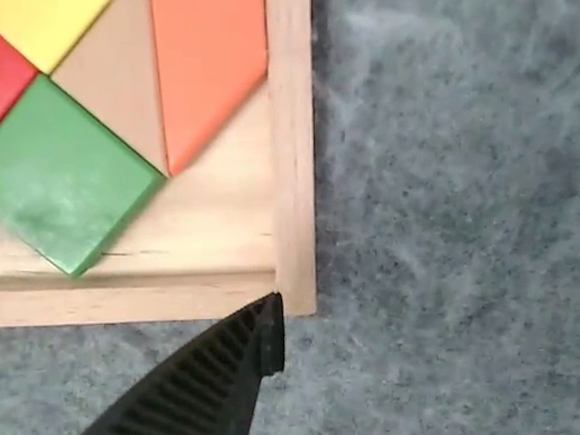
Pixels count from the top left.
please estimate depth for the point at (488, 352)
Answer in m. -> 0.149 metres.
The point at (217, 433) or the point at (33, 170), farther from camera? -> The point at (33, 170).
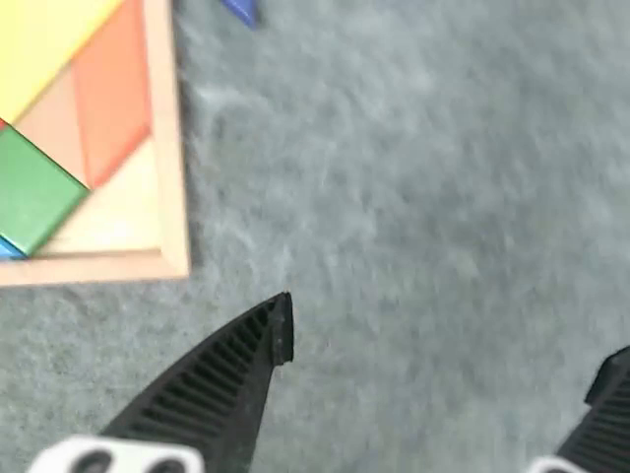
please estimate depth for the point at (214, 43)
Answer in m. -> 0.188 metres.
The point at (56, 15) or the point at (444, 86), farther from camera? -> The point at (444, 86).
